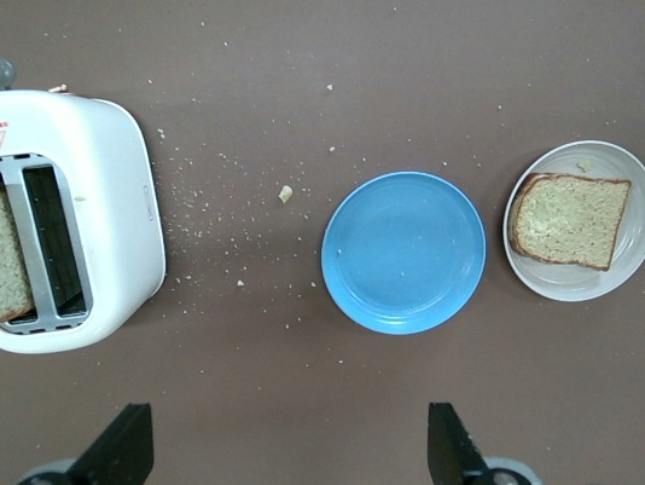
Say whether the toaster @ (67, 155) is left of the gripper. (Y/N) Y.
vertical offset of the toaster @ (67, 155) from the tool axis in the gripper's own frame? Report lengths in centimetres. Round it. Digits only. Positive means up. 11
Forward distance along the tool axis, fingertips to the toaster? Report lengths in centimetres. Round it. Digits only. 22
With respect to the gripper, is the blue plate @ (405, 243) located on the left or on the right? right
